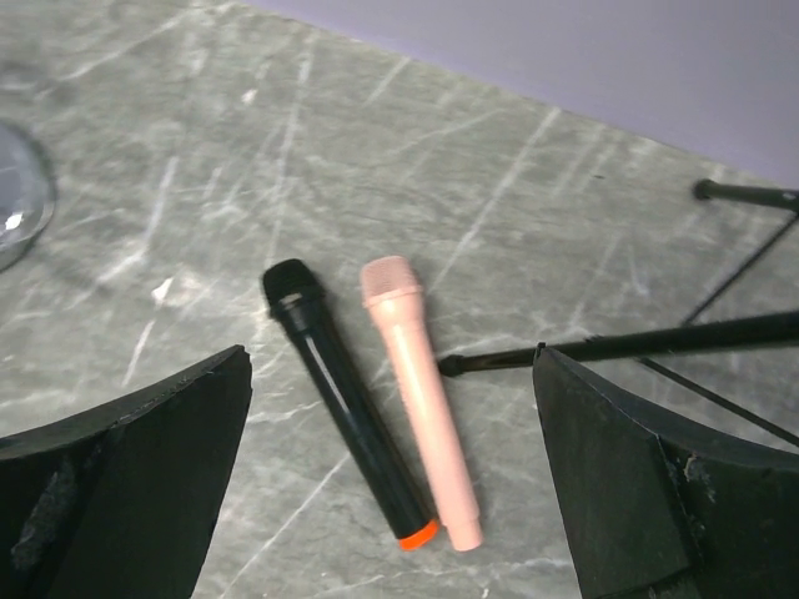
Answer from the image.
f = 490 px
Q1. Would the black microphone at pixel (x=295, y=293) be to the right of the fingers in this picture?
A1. no

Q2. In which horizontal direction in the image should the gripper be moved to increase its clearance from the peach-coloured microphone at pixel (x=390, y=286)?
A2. right

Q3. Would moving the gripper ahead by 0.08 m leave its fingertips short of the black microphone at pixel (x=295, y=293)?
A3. yes

